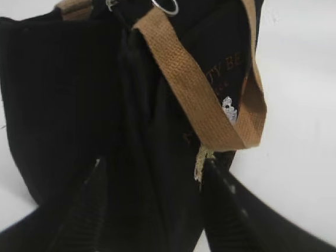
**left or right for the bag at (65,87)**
left

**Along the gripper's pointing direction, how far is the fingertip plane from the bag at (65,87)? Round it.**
about 0.06 metres

